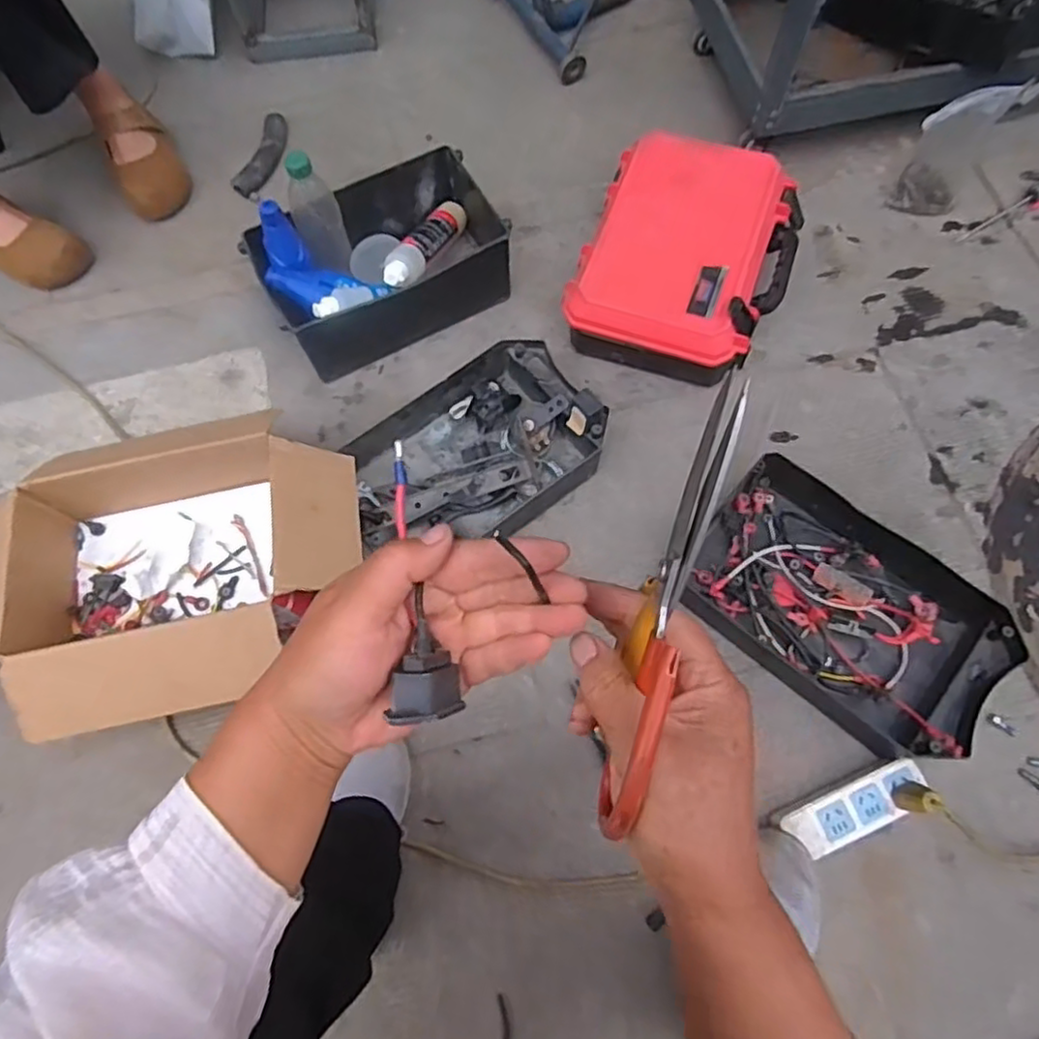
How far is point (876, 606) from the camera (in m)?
0.79
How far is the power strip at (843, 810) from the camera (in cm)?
75.0
